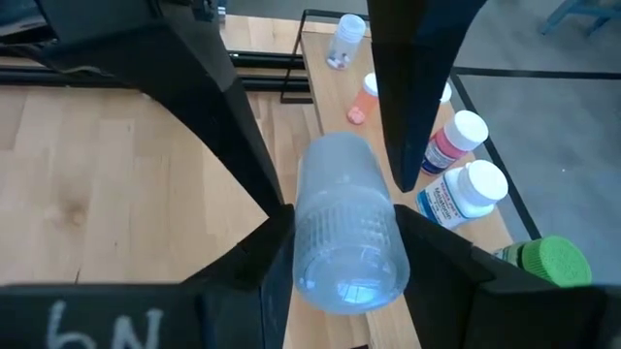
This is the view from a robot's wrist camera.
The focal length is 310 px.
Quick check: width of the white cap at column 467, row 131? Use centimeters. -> 3.7
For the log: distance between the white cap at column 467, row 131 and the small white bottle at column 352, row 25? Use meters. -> 0.183
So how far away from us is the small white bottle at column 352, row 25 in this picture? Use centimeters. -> 37.2
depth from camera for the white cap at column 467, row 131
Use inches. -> 11.9
